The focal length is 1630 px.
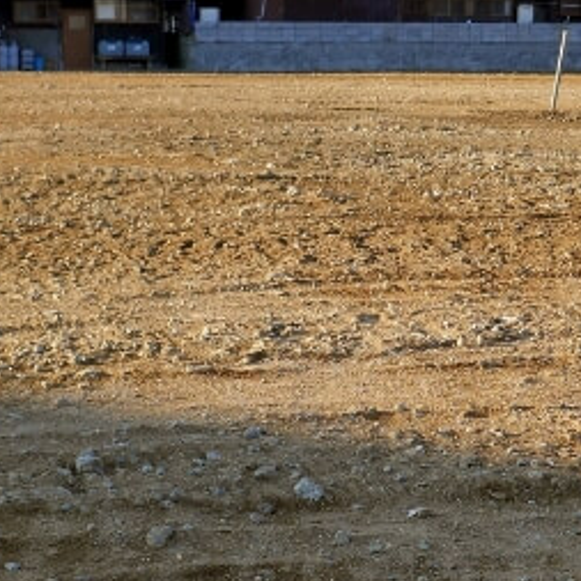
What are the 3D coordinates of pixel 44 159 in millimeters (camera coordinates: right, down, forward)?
(-2060, -1101, 13690)

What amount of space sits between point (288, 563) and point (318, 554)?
11 cm

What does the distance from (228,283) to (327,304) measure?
71 centimetres

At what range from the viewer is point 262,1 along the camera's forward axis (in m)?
45.3

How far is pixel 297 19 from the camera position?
148ft

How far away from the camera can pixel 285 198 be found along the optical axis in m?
11.5

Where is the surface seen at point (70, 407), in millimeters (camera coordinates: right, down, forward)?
(-876, 463, 6571)

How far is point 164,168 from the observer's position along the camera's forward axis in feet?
43.0

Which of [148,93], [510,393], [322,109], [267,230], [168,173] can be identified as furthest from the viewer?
[148,93]

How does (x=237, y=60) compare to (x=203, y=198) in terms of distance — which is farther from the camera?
(x=237, y=60)

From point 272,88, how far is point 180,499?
22.8 meters

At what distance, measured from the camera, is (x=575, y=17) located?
47561mm

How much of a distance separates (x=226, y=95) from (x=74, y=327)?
1730cm

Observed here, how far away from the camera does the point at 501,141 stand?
16.0 m

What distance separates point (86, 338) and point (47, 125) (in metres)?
10.3

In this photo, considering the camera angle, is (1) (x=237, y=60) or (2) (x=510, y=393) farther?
(1) (x=237, y=60)

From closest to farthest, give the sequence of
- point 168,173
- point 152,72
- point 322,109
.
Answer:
point 168,173
point 322,109
point 152,72

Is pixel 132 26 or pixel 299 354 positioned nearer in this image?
pixel 299 354

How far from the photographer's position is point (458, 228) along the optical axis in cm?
1055

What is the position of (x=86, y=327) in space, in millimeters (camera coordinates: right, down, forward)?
(-985, 174, 7927)

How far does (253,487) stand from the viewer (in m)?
5.55

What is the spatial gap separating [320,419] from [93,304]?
7.89ft

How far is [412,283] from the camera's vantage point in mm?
9047
